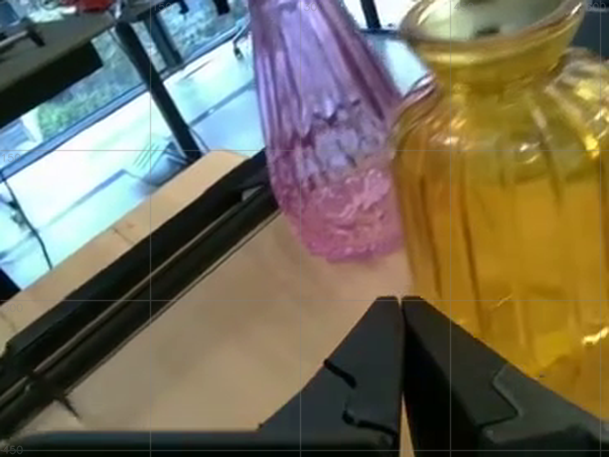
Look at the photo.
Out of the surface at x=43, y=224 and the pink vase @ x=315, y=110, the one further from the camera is the surface at x=43, y=224.
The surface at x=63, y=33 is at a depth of 82.3 cm.
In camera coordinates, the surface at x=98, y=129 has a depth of 332.2 cm.
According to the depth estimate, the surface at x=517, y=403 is 6.2 cm from the camera.
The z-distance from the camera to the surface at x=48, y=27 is 85.4 cm.
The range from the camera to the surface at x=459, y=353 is 7.7 cm.
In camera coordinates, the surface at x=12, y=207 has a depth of 282.7 cm.
